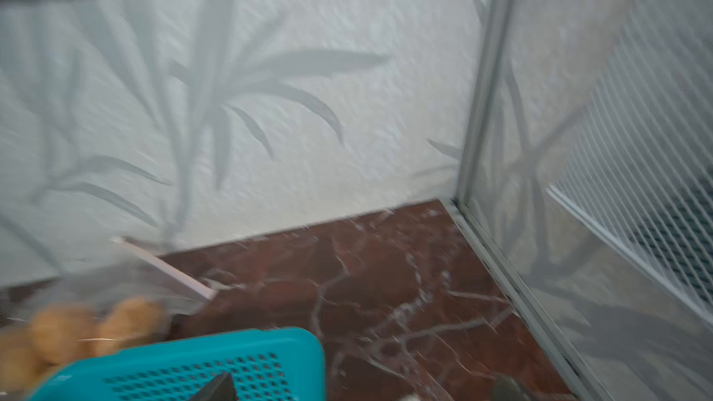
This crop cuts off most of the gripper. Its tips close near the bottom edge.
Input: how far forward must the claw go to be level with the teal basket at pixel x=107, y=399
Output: ~10.2 cm
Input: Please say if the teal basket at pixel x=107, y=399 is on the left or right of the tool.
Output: left
